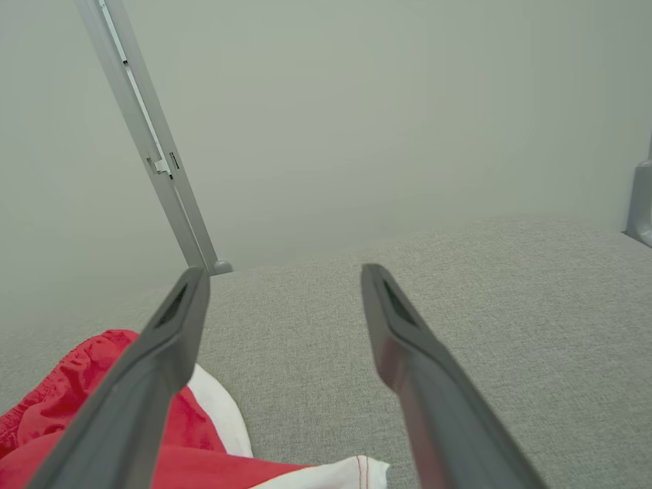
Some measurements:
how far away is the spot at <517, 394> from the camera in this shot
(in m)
0.277 metres
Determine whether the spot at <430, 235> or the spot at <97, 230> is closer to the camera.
the spot at <430, 235>
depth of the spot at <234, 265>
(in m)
0.864 metres
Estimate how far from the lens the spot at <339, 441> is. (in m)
0.262 metres
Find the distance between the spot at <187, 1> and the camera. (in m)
0.640 metres
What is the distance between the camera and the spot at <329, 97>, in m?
0.737 metres
